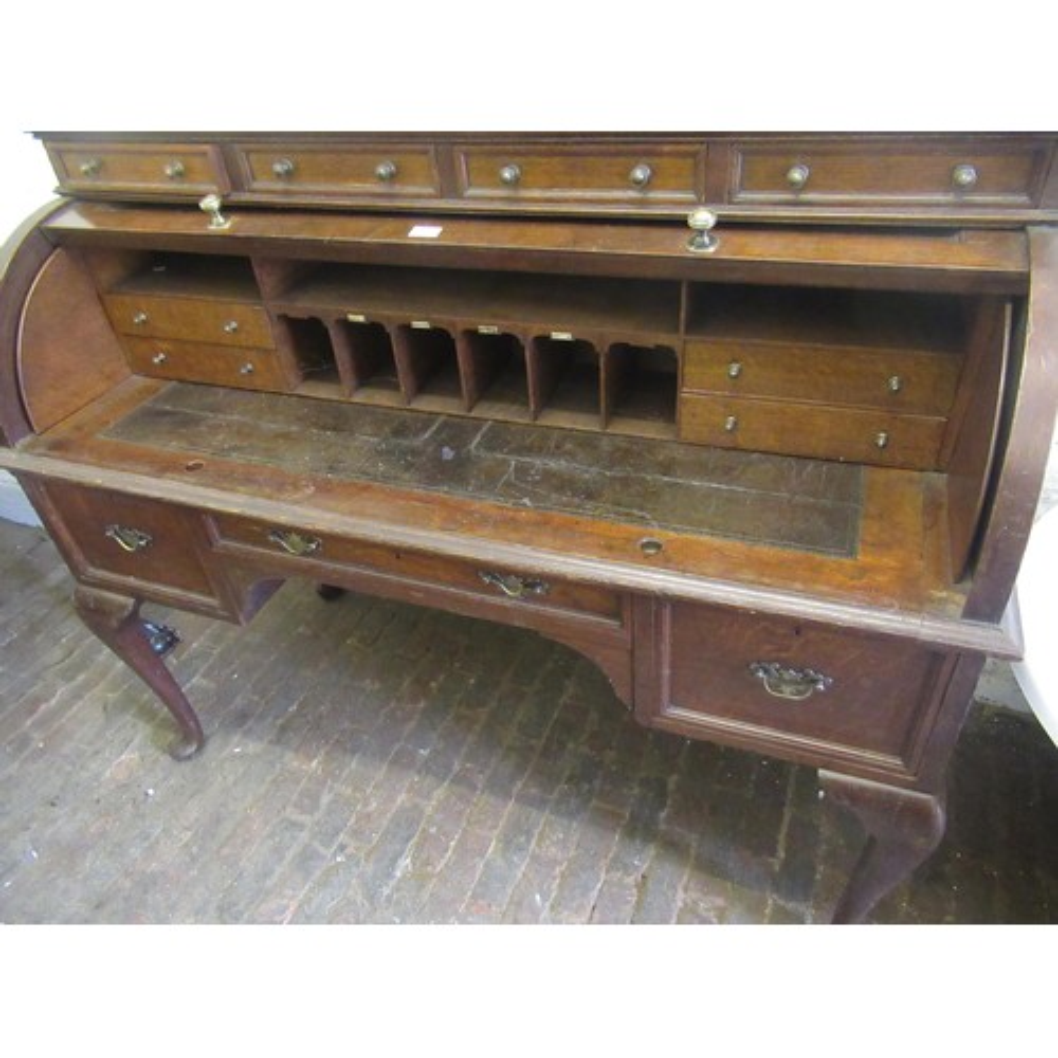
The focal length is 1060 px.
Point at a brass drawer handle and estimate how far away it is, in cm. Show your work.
Position in the image: (790, 680)
Opposite edges: (750, 671), (828, 688)
Span in pixels = sqrt((828 - 750)^2 + (688 - 671)^2) = 80 px
True span: about 10.0 cm
Distance = focal length * true span / span in pixels = 1060 * 10.0 / 80 = 132.5 cm
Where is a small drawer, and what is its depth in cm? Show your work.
Position in the image: (417, 568)
Opposite edges: (214, 530), (621, 610)
Span in pixels = sqrt((621 - 214)^2 + (610 - 530)^2) = 415 px
True span: about 57.1 cm
Distance = focal length * true span / span in pixels = 1060 * 57.1 / 415 = 145.8 cm
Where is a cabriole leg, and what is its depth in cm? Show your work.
Position in the image: (142, 657)
Opposite edges: (96, 589), (202, 745)
Span in pixels = sqrt((202 - 96)^2 + (745 - 589)^2) = 189 px
True span: about 33.4 cm
Distance = focal length * true span / span in pixels = 1060 * 33.4 / 189 = 187.3 cm
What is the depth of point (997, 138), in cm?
116.6
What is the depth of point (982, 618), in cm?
117.1
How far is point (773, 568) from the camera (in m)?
1.26
